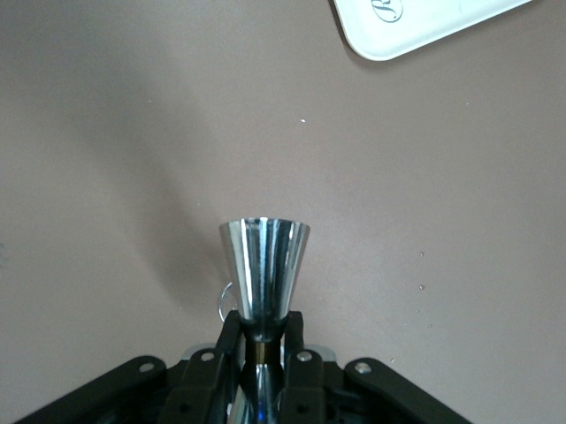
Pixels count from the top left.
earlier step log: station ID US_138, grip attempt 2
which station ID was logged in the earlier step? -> US_138
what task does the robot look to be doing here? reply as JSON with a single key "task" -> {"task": "gripping and moving a metal jigger"}
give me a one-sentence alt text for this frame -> A black gripper holds a shiny metal jigger above a plain greyish-beige surface, with the corner of a white object at the top right.
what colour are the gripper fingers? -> black
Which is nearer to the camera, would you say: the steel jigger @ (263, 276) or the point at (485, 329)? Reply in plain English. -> The steel jigger @ (263, 276) is nearer the lens.
